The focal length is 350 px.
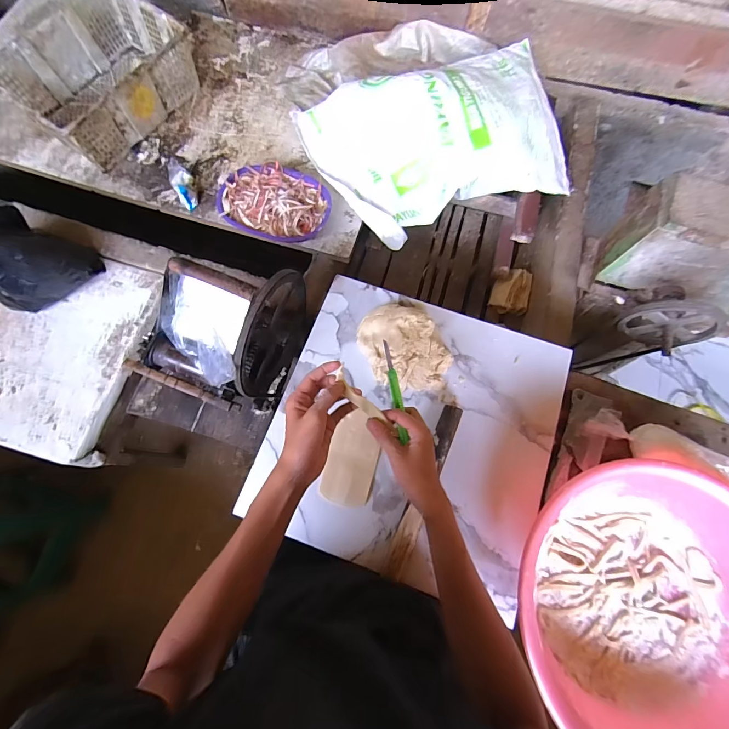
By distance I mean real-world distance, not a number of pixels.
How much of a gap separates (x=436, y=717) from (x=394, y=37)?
1604mm

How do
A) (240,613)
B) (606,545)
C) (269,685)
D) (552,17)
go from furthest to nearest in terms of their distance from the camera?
(552,17) → (606,545) → (240,613) → (269,685)

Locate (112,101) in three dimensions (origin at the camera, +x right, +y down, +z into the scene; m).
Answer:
(-0.689, -0.718, 0.964)

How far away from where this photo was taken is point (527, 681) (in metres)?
0.353

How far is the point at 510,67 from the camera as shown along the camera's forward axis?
973 mm

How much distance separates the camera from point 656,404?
26.90 inches

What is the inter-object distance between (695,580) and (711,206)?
715 mm

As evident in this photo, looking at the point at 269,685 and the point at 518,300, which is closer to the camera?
the point at 269,685

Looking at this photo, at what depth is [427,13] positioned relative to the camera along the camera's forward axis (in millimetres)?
1104

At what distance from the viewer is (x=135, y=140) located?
107.5 centimetres

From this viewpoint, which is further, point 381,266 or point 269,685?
point 381,266

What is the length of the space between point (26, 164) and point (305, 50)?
0.951 metres

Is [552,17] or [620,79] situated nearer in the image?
[552,17]

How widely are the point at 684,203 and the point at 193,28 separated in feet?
5.219

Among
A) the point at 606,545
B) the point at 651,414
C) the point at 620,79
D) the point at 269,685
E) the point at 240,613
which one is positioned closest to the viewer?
the point at 269,685

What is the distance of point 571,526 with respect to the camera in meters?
0.605

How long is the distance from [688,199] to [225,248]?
1.146 m

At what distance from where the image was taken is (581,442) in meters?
0.657

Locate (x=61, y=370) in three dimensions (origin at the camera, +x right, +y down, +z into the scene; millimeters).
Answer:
(-791, 16, 920)

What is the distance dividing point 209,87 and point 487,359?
4.136 feet

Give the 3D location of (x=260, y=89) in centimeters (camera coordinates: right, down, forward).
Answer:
(-34.3, -90.2, 115.8)

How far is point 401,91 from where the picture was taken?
2.916 ft

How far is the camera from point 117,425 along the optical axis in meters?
0.956
